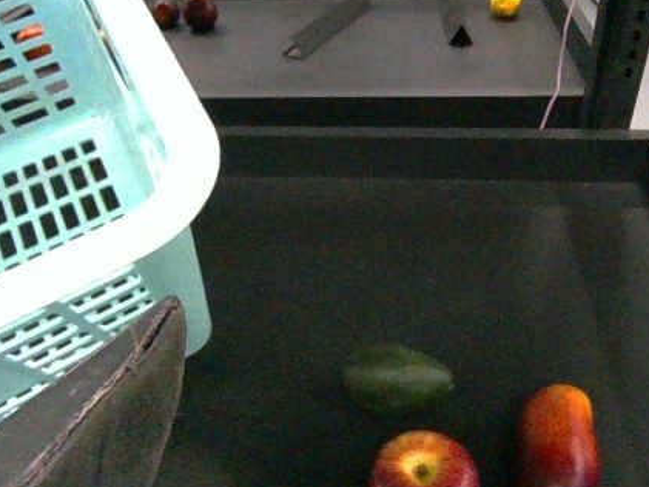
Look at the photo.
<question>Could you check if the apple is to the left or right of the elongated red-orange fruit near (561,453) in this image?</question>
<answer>Left</answer>
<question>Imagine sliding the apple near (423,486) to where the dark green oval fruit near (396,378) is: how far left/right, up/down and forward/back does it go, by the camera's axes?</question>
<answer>Left 1.7 cm; up 4.4 cm; forward 10.0 cm</answer>
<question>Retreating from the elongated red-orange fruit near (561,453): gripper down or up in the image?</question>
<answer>Up</answer>
